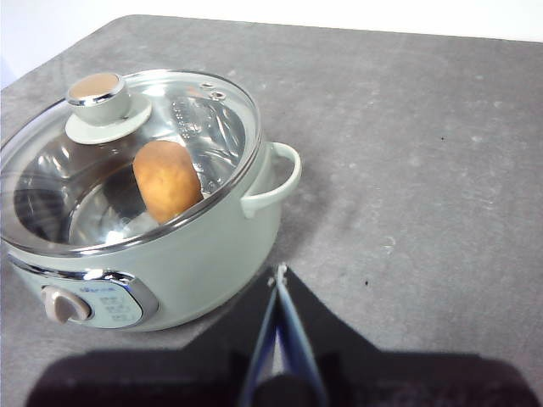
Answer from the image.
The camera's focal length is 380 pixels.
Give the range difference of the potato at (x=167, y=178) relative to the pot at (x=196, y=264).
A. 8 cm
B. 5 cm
B
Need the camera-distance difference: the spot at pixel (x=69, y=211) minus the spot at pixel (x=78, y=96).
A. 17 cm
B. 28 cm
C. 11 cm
C
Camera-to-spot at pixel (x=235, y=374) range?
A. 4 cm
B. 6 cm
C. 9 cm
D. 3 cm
B
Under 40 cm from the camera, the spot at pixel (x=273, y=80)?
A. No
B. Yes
A
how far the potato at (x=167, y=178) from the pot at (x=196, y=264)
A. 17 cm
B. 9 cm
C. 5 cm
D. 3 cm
B
